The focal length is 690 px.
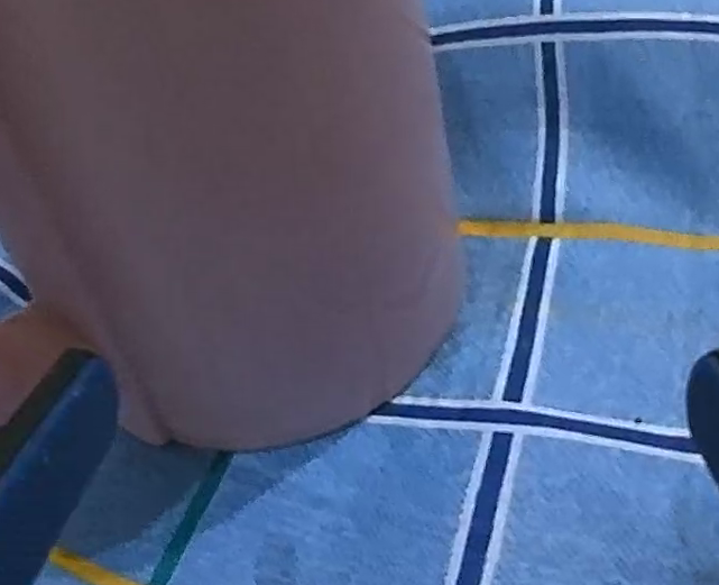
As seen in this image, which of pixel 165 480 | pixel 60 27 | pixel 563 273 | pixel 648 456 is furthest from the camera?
pixel 563 273

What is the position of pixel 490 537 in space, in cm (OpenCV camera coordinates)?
(3.2, 6.2, 16.3)

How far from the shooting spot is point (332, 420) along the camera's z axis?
0.196 metres

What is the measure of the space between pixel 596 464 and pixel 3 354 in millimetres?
152

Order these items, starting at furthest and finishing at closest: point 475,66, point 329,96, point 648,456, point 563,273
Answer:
point 475,66, point 563,273, point 648,456, point 329,96

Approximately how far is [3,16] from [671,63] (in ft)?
0.698

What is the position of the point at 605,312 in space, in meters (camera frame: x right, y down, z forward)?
(0.076, 0.008, 0.205)

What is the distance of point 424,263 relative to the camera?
0.192m

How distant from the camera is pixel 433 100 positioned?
0.593ft

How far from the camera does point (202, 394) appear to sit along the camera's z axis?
18.0cm

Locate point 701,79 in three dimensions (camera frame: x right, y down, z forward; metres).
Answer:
(0.122, -0.072, 0.214)

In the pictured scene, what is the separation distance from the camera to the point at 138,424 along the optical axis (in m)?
0.196

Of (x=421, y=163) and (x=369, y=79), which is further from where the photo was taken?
(x=421, y=163)

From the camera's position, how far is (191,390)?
0.179 m

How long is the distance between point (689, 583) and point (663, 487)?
28 millimetres

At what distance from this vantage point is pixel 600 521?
159mm

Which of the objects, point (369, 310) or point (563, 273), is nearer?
point (369, 310)

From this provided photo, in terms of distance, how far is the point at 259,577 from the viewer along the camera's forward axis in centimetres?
16.8

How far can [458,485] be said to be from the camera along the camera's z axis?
17.6cm

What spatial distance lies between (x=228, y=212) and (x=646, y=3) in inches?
7.11

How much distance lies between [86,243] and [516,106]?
17.0 cm

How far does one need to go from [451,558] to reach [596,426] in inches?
2.10
